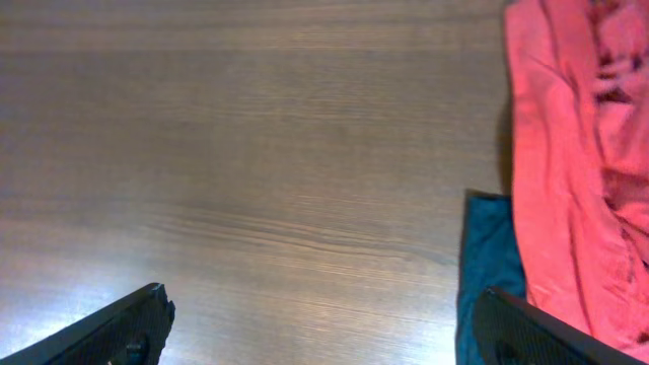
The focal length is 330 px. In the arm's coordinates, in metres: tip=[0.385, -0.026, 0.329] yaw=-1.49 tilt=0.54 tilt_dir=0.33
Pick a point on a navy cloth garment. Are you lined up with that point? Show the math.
Navy cloth garment: pixel (490, 260)
Spot straight below the gripper: (361, 232)
Offset right in the picture ≈ 0.152 m
Offset up in the picture ≈ -0.030 m
Picture right, in the arm's axes = (cos(yaw), sin(yaw)) = (cos(-1.49), sin(-1.49)) = (0.081, -0.997)
Picture up, in the arm's axes = (-sin(yaw), cos(yaw)) = (0.997, 0.081)
Move = offset right · picture right + offset up · picture up = 0.152 · (0.081, -0.997) + (-0.030) · (0.997, 0.081) = (-0.018, -0.154) m
Goal = tip + move = (0.385, -0.026) + (-0.018, -0.154) = (0.367, -0.180) m
Distance to move = √((-0.018)² + (-0.154)²) = 0.155 m
Lined up (within 0.02 m)? 0.155 ≥ 0.02, so no
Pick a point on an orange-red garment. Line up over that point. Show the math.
Orange-red garment: pixel (578, 40)
Spot straight below the gripper: (361, 232)
Offset right in the picture ≈ 0.240 m
Offset up in the picture ≈ 0.213 m
Picture right, in the arm's axes = (cos(yaw), sin(yaw)) = (cos(-1.49), sin(-1.49)) = (0.081, -0.997)
Picture up, in the arm's axes = (-sin(yaw), cos(yaw)) = (0.997, 0.081)
Move = offset right · picture right + offset up · picture up = 0.240 · (0.081, -0.997) + 0.213 · (0.997, 0.081) = (0.232, -0.222) m
Goal = tip + move = (0.385, -0.026) + (0.232, -0.222) = (0.617, -0.248) m
Distance to move = √(0.232² + (-0.222)²) = 0.321 m
Lined up before the move (within 0.02 m)? 0.321 ≥ 0.02, so no
